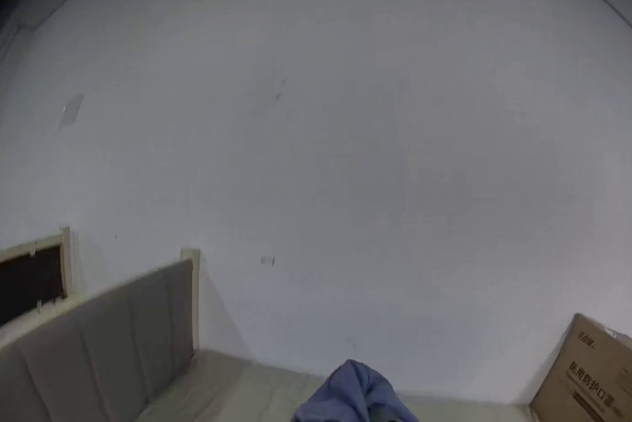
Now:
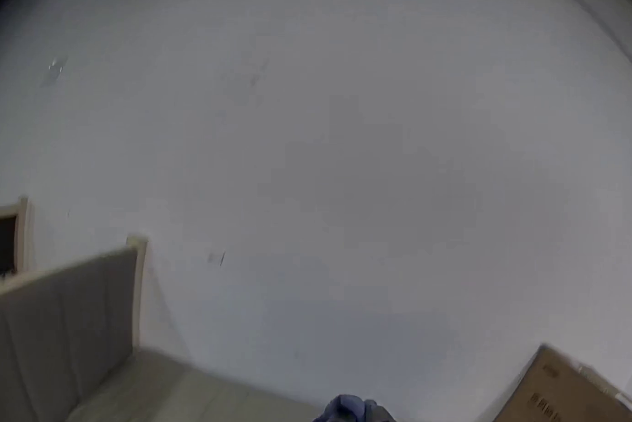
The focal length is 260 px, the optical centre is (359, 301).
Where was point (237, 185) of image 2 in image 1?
[282, 191]
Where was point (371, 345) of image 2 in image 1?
[419, 326]
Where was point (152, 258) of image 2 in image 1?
[207, 267]
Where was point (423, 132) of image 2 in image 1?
[446, 125]
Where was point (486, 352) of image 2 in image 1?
[524, 325]
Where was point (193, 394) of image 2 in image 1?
[257, 387]
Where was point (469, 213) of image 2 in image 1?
[496, 196]
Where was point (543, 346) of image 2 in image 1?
[577, 316]
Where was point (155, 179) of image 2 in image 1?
[200, 193]
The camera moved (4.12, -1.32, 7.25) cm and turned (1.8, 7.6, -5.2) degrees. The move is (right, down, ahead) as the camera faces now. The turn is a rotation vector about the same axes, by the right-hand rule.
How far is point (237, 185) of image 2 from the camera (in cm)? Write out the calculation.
In image 1: (282, 191)
Lens distortion: too large to triangulate
Depth by eye: about 64.6 cm
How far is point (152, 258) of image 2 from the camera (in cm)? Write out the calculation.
In image 1: (207, 267)
Lens distortion: too large to triangulate
Depth by eye: about 67.1 cm
